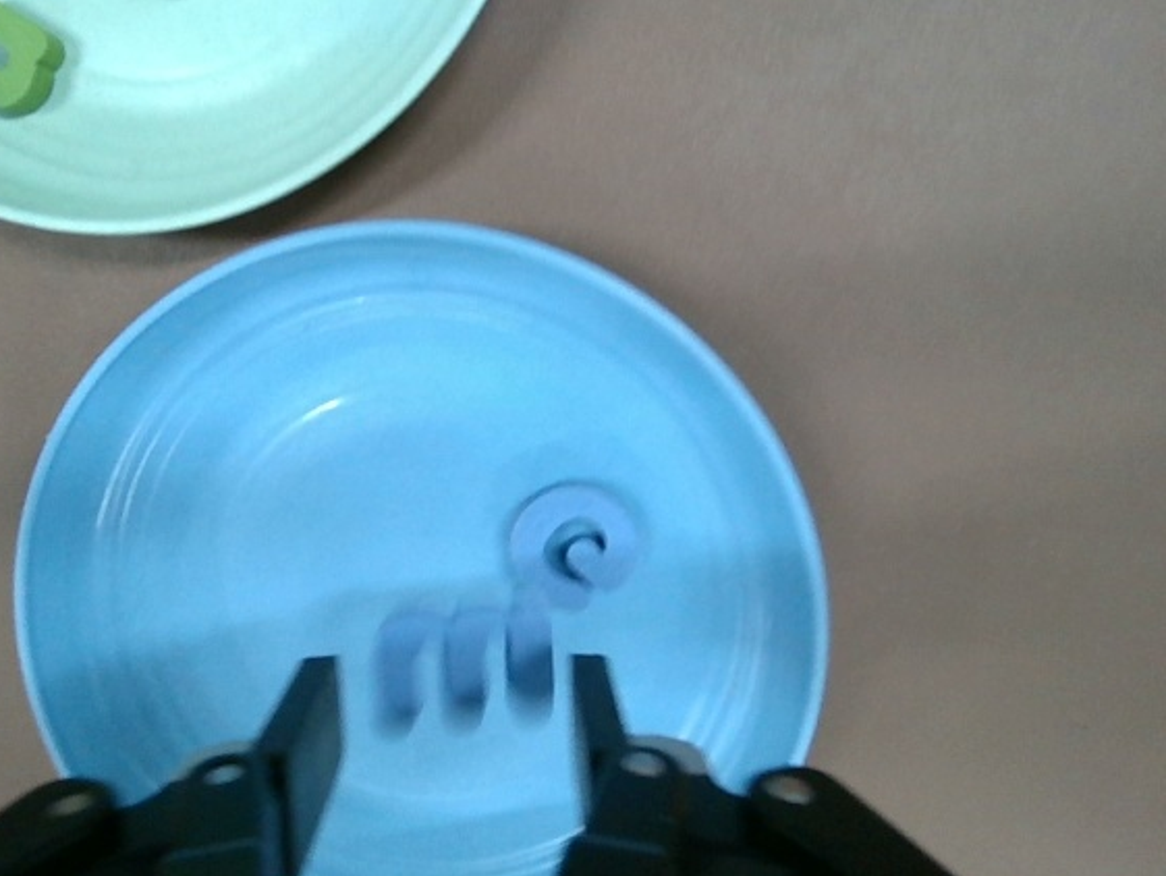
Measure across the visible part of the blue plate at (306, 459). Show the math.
Actual size ≈ 19.6 cm
Opposite edges: (19, 558), (818, 558)
Apparent size = 818 − 19 = 799 px
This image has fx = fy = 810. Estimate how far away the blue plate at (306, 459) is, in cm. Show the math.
Depth = focal length × actual size / apparent size = 810 × 19.6 / 799 = 19.9 cm
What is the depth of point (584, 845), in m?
0.090
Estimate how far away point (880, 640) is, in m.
0.216
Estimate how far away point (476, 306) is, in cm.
20.3
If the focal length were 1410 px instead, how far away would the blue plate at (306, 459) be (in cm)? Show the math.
Depth = focal length × actual size / apparent size = 1410 × 19.6 / 799 = 34.6 cm
